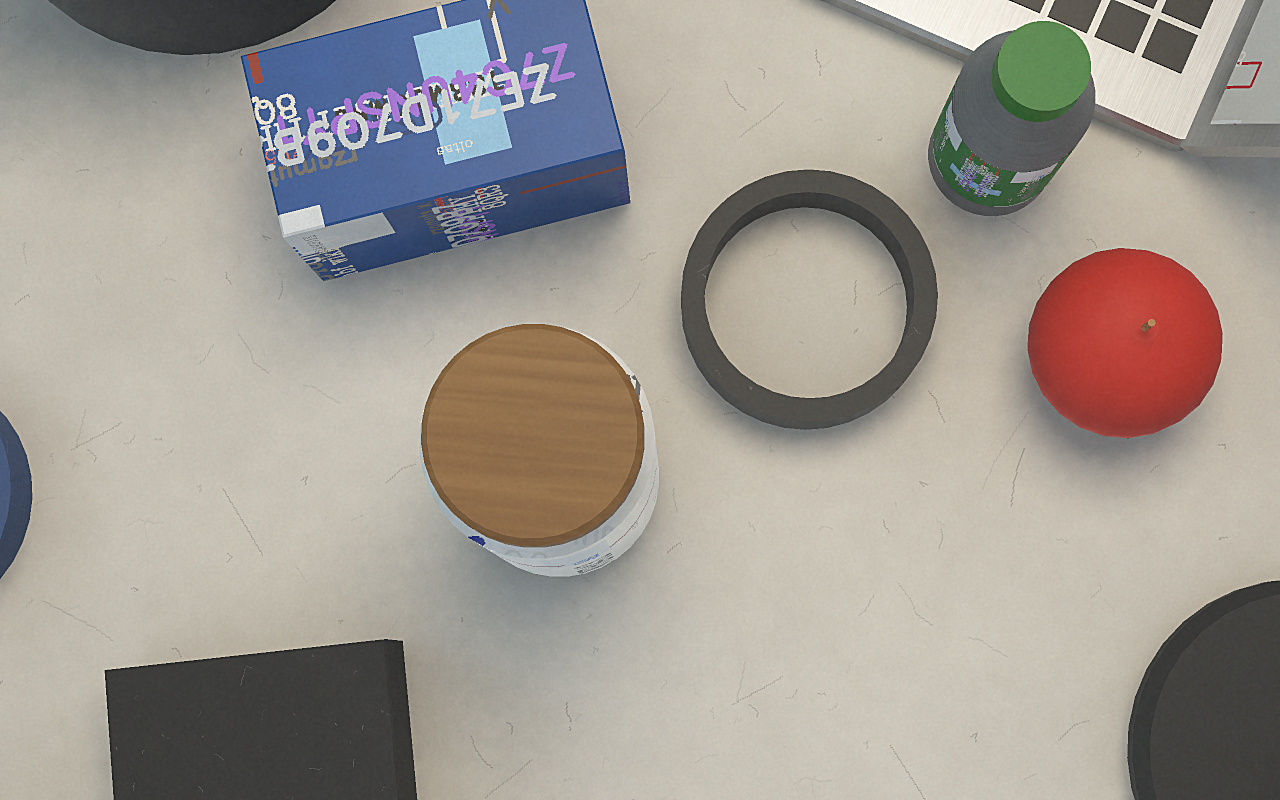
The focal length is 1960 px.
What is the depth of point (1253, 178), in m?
0.738
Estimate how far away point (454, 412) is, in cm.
58.7
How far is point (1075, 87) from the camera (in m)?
0.630
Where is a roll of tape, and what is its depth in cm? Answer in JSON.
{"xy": [845, 203], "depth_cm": 72.2}
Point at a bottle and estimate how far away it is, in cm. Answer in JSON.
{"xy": [1012, 118], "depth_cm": 64.5}
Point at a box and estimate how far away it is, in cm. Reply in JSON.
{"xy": [436, 131], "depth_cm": 66.7}
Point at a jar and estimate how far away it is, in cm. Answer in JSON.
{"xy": [541, 449], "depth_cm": 58.5}
